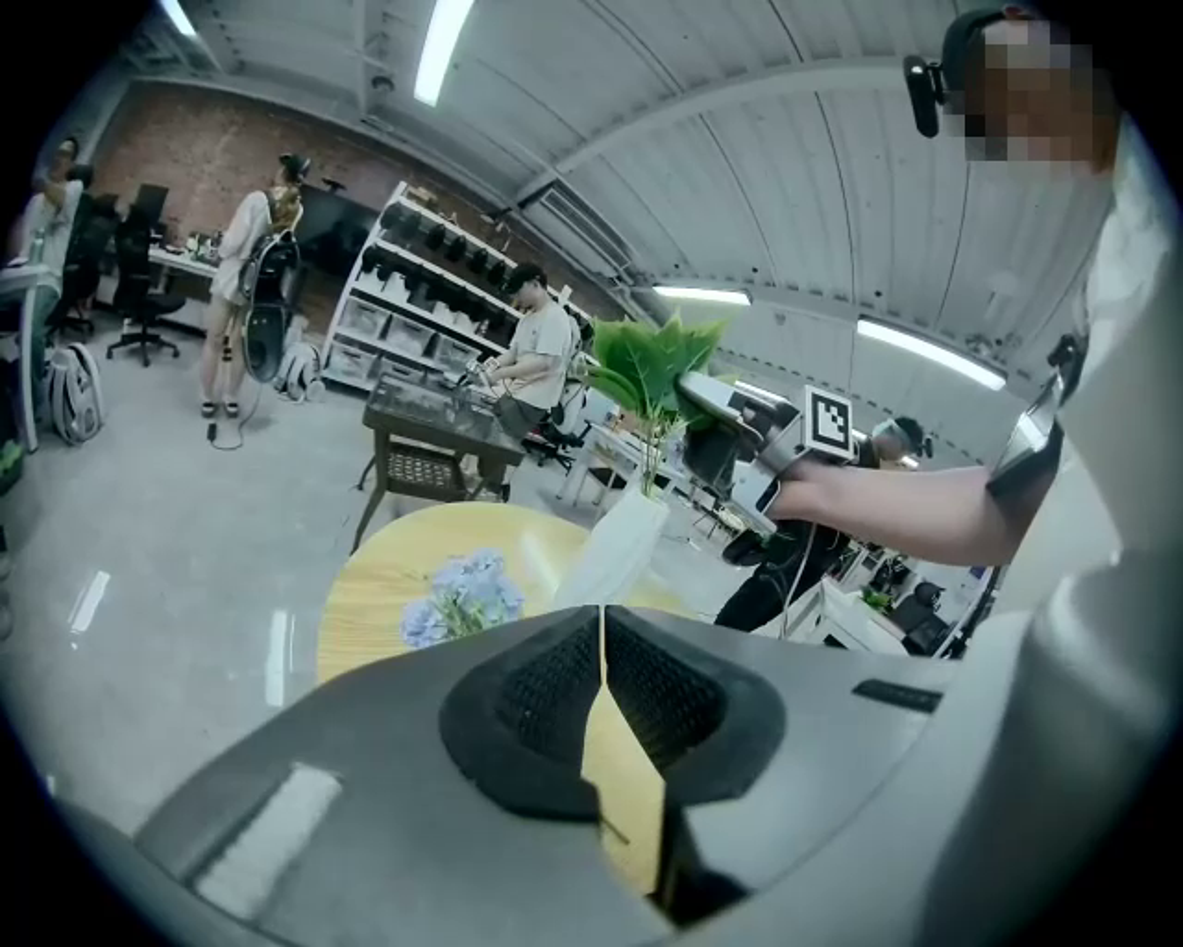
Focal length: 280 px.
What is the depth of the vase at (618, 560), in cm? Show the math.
Physical size ≈ 6.5 cm
Endpoints: (586, 541), (642, 574)
Size in pixels = √((642 - 586)² + (574 - 541)²) = 65 px
Depth = focal length × physical size / size in pixels = 280 × 6.5 / 65 = 28.0 cm
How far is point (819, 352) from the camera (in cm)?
273.6
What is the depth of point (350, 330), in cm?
186.6
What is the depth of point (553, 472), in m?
3.229
